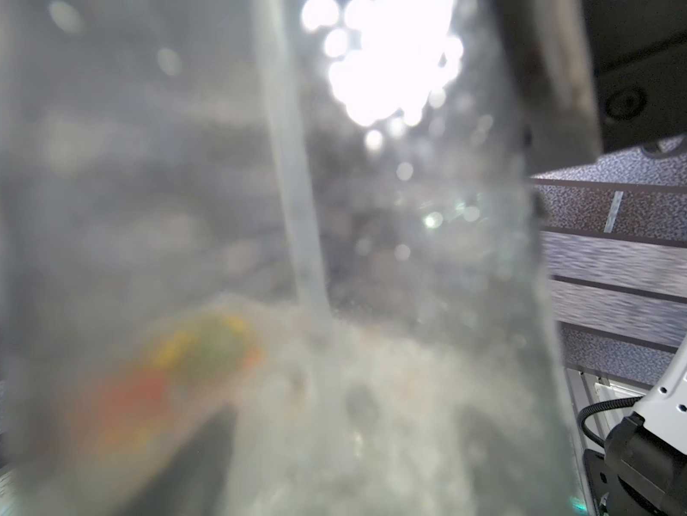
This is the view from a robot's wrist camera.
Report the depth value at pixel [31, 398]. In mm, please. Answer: ~107 mm
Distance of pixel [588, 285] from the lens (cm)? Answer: ~56.5 cm
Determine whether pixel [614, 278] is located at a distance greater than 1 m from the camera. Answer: no
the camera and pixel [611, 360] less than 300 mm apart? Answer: no
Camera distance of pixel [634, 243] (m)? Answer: ~0.518 m
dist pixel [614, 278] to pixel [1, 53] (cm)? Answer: ~78.3 cm
